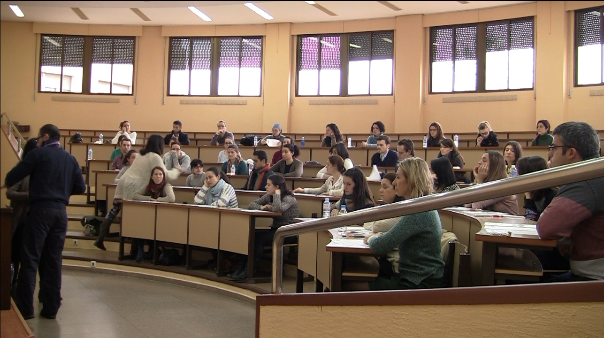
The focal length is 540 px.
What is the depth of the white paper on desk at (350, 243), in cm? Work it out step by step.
Edges: (326, 244), (369, 247)
Physical span ≈ 27.4 cm
Span in the image = √((369 − 326)² + (247 − 244)²) = 43 px
Depth = focal length × physical span ÷ span in the image = 540 × 27.4 ÷ 43 = 344.1 cm
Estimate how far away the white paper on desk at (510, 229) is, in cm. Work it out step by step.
Edges: (482, 228), (537, 232)
Physical span ≈ 31.4 cm
Span in the image = √((537 − 482)² + (232 − 228)²) = 55 px
Depth = focal length × physical span ÷ span in the image = 540 × 31.4 ÷ 55 = 308.3 cm
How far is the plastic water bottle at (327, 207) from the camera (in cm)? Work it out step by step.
Edges: (327, 197), (326, 217)
Physical span ≈ 21.0 cm
Span in the image = √((327 − 326)² + (217 − 197)²) = 20 px
Depth = focal length × physical span ÷ span in the image = 540 × 21.0 ÷ 20 = 567.0 cm
